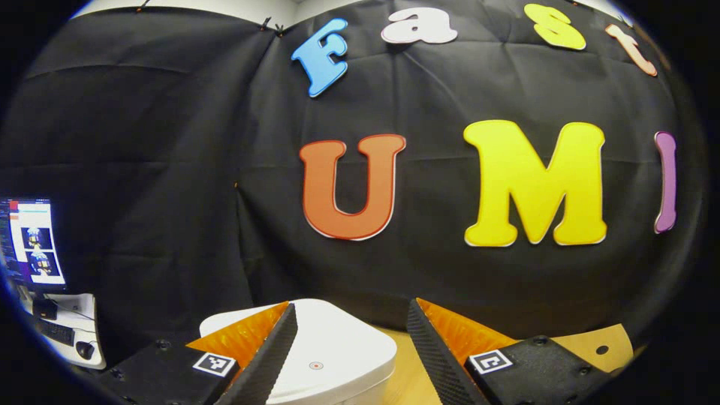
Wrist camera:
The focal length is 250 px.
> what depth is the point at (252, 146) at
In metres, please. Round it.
Close to 0.71 metres.
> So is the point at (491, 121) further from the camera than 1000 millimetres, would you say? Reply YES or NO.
NO
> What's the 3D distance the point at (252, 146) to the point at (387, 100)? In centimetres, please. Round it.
roughly 45 centimetres
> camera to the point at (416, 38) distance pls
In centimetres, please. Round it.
Roughly 51 centimetres.
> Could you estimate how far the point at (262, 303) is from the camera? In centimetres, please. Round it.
Looks like 71 centimetres.
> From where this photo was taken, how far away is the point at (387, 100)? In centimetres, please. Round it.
55 centimetres.
